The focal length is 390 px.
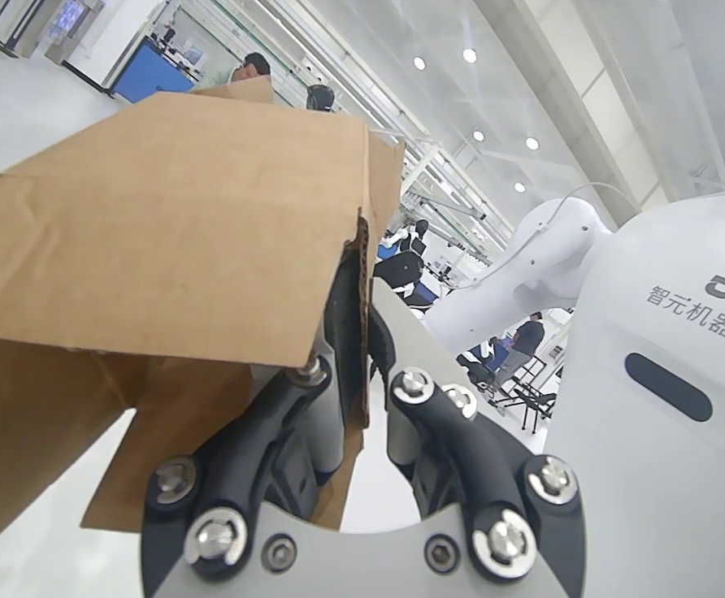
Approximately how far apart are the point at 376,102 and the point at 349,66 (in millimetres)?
726

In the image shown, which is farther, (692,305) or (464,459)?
(692,305)

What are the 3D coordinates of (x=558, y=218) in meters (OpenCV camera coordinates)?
(0.243, -0.100, 0.473)

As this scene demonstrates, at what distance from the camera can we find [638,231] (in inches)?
14.18

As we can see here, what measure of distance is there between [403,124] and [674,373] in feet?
22.860

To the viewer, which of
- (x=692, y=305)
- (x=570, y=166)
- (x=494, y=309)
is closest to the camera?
(x=692, y=305)

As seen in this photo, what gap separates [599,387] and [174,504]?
1.185 feet

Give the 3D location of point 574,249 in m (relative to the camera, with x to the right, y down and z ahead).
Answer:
(0.252, -0.058, 0.457)

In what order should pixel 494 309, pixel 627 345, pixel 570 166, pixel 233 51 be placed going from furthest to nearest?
pixel 570 166
pixel 233 51
pixel 494 309
pixel 627 345

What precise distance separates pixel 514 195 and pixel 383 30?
359.6 centimetres

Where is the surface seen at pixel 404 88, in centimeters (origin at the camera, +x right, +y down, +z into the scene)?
(70.5, -355.9, 633.5)

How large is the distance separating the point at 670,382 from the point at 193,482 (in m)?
0.330

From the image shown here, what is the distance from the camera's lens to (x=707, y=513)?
0.248 m

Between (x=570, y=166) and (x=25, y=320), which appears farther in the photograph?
(x=570, y=166)

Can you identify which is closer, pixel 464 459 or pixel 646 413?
pixel 464 459

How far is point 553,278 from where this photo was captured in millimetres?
483

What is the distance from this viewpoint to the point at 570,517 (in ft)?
0.235

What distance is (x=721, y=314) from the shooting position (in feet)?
0.833

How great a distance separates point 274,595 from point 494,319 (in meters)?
0.516

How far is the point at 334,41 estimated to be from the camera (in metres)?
5.919

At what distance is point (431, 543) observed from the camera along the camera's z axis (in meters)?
0.066

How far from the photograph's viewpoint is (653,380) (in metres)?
0.292

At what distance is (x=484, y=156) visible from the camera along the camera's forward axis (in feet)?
22.284
